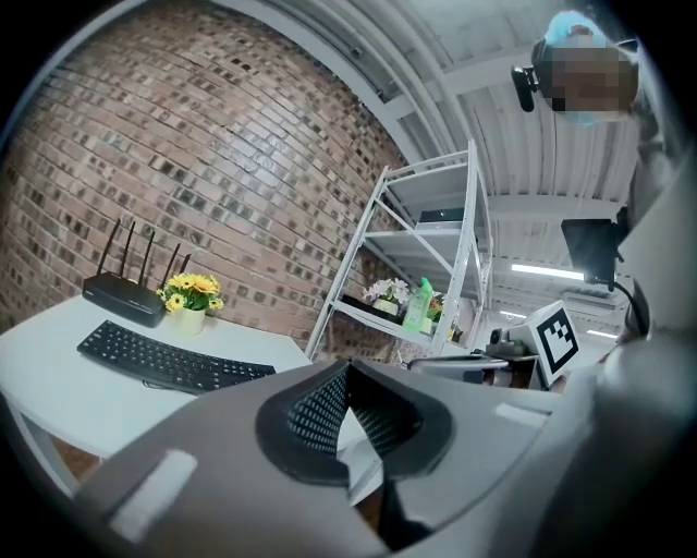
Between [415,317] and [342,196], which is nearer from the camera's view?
[415,317]

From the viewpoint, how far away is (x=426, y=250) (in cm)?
77.9

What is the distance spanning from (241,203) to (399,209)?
1.070 metres

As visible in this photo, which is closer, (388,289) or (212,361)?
(212,361)

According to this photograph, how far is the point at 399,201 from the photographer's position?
1124 mm

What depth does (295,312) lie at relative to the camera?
2.624 ft

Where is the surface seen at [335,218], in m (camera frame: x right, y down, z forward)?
(-0.060, -0.329, 0.874)

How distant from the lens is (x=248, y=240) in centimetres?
61.8

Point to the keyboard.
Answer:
[164,359]

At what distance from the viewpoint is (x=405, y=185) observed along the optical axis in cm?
95.1

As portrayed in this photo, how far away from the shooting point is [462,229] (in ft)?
1.621

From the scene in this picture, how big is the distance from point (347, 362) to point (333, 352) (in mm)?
993

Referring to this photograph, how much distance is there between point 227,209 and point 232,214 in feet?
0.092

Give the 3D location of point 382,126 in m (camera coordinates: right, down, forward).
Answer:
(0.283, -1.192, 1.007)

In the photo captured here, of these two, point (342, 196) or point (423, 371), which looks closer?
point (423, 371)

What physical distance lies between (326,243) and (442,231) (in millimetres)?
562

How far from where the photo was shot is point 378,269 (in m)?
1.152

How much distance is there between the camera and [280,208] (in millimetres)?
680
